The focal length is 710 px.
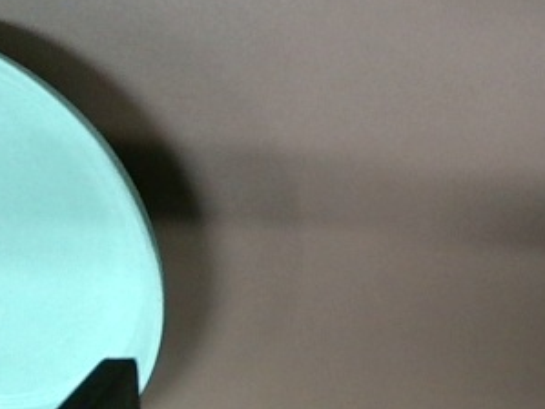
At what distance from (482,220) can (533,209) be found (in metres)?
0.020

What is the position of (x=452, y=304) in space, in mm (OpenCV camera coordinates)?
(75, 41, 289)

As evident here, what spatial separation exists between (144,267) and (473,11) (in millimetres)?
156

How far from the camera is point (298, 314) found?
1.011 ft

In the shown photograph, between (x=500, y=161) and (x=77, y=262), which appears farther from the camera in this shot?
(x=77, y=262)

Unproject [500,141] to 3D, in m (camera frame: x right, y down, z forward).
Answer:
(0.086, -0.023, 0.257)

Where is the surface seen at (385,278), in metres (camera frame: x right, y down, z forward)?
(0.047, 0.030, 0.291)

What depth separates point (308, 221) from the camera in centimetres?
28.9

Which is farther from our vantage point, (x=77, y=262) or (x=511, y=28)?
(x=77, y=262)

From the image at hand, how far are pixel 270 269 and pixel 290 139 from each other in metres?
0.058

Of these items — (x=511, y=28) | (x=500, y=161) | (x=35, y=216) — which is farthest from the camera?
(x=35, y=216)

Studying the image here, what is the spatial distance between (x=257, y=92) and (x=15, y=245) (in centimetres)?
12.7

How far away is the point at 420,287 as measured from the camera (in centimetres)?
29.0

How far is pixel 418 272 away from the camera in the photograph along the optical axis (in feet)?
0.942

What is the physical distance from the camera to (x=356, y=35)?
25.4 centimetres

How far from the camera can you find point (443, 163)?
26.5 cm

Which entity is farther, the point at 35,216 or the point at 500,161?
the point at 35,216

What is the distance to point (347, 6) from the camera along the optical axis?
25.0cm

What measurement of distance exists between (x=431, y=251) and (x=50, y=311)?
16.7cm

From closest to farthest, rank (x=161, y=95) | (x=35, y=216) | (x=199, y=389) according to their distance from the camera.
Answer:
(x=161, y=95) < (x=35, y=216) < (x=199, y=389)

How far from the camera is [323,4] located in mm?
252

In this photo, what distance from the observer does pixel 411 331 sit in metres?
0.299

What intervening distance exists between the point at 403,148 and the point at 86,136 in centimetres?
11.5
